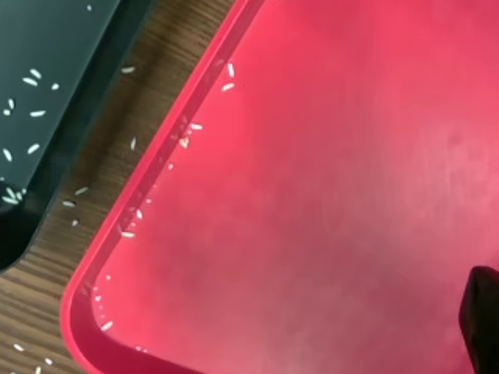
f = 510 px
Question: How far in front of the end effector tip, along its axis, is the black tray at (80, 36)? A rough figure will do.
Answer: 15 centimeters

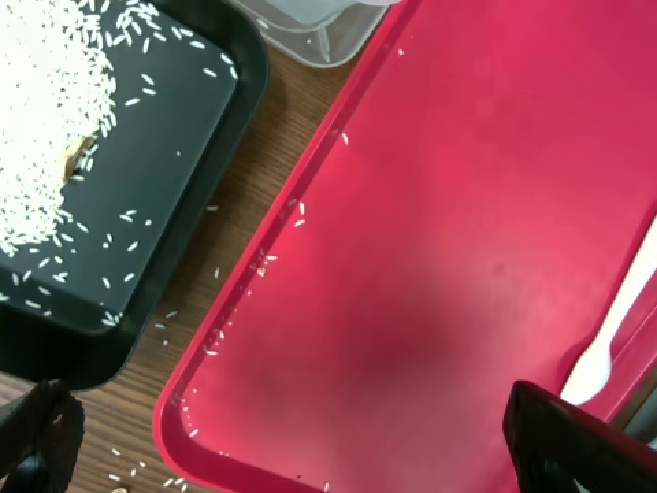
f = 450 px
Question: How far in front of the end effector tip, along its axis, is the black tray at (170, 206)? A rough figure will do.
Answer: 15 centimeters

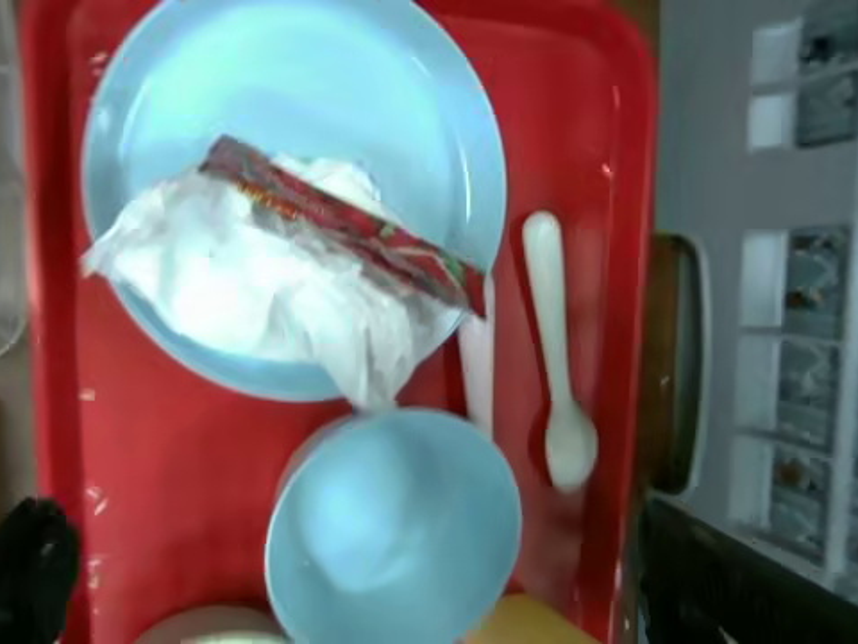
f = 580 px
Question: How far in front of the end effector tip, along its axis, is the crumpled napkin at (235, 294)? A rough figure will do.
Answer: 14 centimeters

